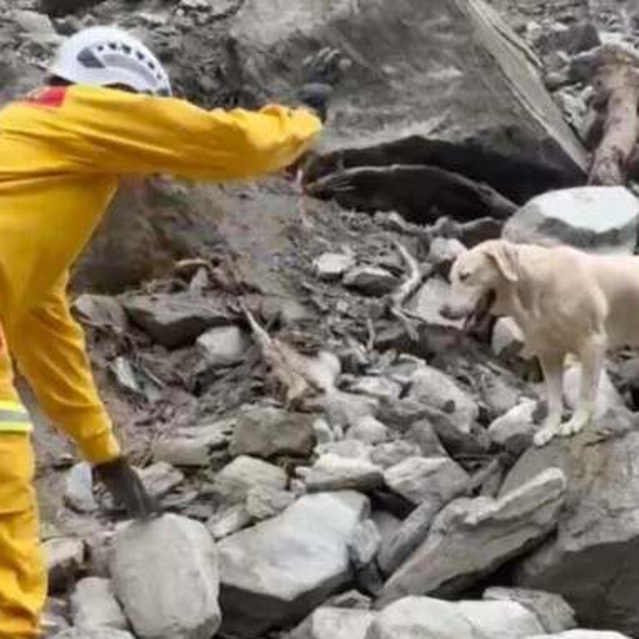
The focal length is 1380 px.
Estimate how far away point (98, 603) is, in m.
4.582
